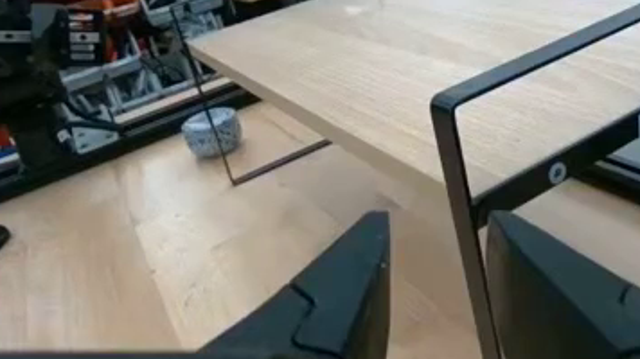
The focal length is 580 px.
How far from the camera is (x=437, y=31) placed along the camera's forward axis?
342 mm

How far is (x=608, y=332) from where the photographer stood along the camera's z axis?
0.198 ft

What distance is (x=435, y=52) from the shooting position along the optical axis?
11.96 inches

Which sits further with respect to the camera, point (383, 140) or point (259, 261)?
point (259, 261)

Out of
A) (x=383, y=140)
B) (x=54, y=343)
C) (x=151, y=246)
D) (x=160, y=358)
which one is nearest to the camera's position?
(x=160, y=358)

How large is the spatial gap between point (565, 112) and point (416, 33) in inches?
6.41

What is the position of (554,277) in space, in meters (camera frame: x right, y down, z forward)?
(0.031, 0.013, 0.075)

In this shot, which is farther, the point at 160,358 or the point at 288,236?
the point at 288,236

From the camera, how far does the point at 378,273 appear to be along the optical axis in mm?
81

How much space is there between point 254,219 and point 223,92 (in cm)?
36.3

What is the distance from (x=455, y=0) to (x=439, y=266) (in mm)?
186

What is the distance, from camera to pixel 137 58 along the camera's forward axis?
7.474 feet

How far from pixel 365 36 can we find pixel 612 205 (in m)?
0.205

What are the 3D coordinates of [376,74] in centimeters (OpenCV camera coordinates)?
(3.0, -5.5, 29.8)

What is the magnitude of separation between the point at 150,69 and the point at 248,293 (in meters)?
2.064

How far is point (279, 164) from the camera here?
0.597 metres

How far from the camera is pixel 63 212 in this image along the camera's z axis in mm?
633

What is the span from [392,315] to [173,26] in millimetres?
2097

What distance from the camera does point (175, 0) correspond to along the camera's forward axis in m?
2.231

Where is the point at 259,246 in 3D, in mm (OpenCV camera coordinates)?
(-46, 52, 467)

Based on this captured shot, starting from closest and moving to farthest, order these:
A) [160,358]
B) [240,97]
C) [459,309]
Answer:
[160,358] → [459,309] → [240,97]

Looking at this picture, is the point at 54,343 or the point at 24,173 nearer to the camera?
the point at 54,343

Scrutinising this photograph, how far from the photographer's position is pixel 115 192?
0.647 metres
